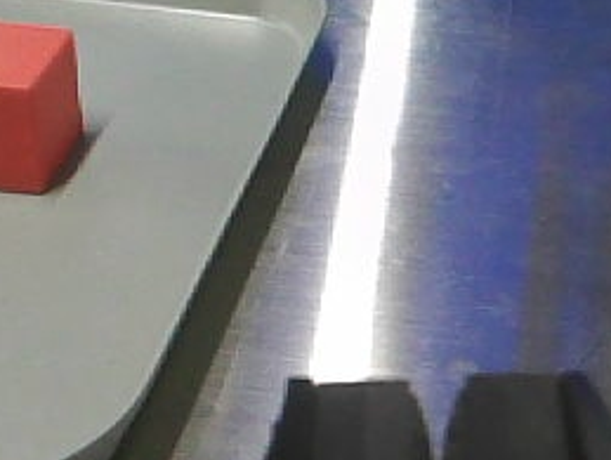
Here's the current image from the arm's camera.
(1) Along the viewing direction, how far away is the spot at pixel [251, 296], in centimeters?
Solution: 31.2 centimeters.
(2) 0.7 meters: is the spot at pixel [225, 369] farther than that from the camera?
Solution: No.
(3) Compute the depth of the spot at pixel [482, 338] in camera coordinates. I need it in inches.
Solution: 11.7 inches.
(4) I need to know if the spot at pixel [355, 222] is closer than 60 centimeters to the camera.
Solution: Yes.
